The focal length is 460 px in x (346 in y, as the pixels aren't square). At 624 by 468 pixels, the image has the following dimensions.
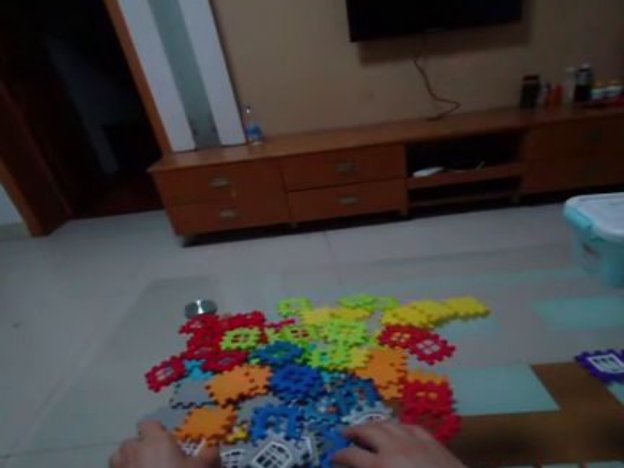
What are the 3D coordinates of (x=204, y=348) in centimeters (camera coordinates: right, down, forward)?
(-14.6, 20.5, 60.9)

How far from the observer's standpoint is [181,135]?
2157 millimetres

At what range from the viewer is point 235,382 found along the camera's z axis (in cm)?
52.3

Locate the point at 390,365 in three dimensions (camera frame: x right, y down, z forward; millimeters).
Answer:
(91, 204, 531)

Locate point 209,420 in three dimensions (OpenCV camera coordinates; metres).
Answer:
(-0.109, 0.262, 0.475)

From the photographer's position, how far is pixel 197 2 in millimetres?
1845

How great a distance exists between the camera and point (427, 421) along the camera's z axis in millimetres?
459

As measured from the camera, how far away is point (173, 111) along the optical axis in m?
2.085

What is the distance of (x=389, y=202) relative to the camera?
2010mm

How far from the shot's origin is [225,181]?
1.876 m

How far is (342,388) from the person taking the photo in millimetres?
498

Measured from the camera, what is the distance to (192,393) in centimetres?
51.9
